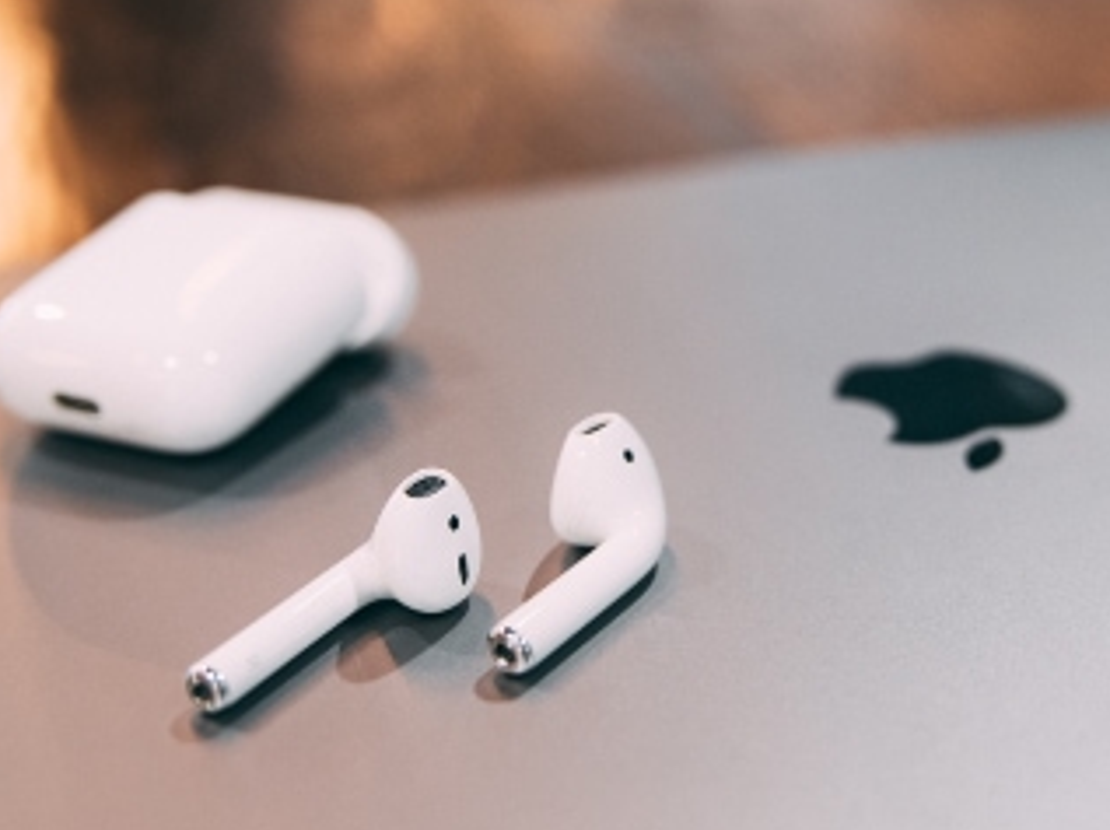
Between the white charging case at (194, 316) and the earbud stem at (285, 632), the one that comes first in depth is the earbud stem.
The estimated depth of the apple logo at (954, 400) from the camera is 26.6 cm.
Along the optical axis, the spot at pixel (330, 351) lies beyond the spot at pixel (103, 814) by 6.8 cm.
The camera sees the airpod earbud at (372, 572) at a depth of 22.3 cm.
